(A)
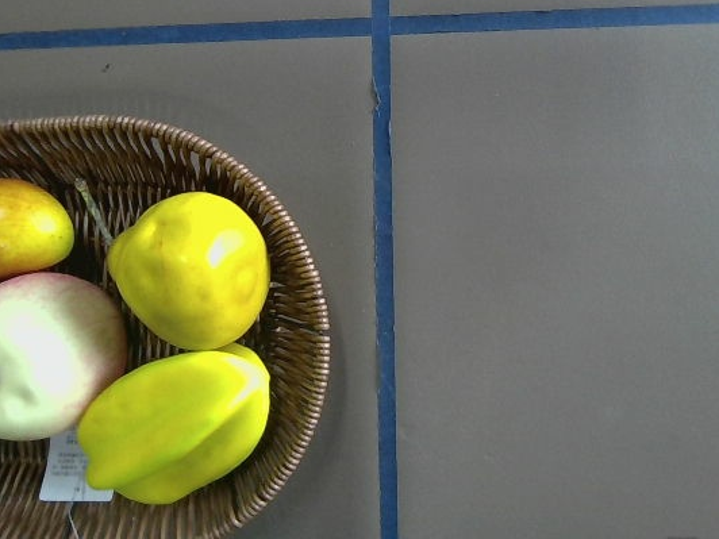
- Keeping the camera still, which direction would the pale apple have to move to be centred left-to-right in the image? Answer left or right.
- right
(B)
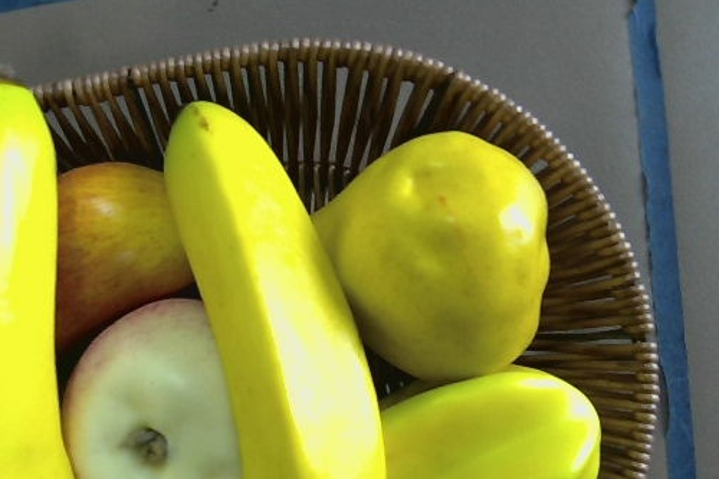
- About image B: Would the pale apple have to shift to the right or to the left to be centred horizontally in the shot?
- right
